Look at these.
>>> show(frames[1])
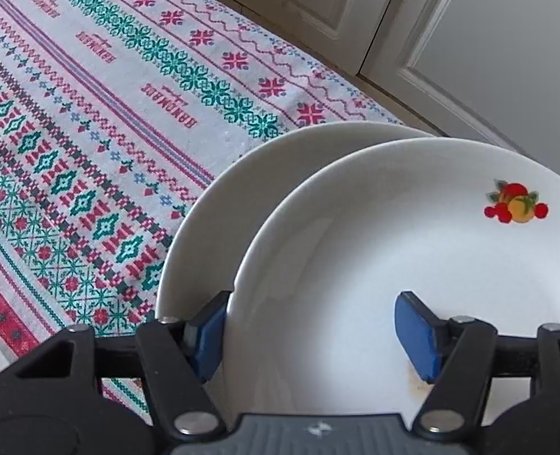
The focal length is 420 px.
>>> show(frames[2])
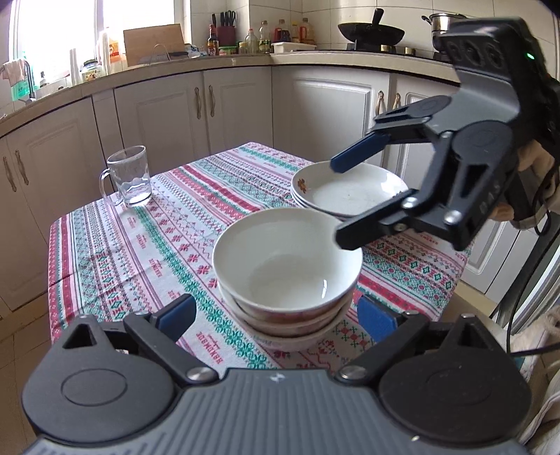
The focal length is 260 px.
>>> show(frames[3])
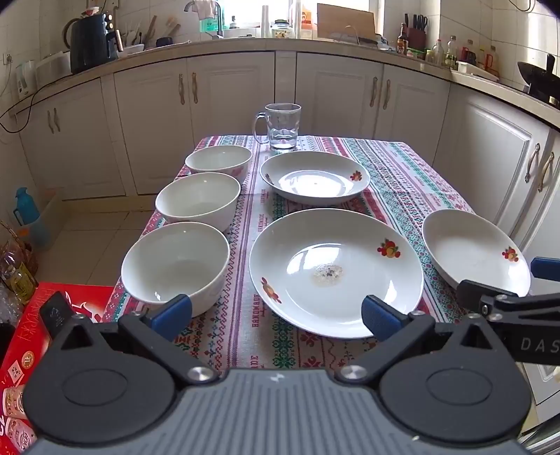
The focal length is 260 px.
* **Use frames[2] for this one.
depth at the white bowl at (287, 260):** 233mm
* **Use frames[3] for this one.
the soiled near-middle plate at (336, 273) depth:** 281mm
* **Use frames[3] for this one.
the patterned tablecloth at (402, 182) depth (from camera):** 464mm
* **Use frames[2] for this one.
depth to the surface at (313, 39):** 1317mm
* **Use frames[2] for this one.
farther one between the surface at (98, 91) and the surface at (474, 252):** The surface at (474, 252)
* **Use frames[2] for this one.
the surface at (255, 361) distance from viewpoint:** 215mm
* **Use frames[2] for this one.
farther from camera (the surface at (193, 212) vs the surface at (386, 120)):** The surface at (193, 212)
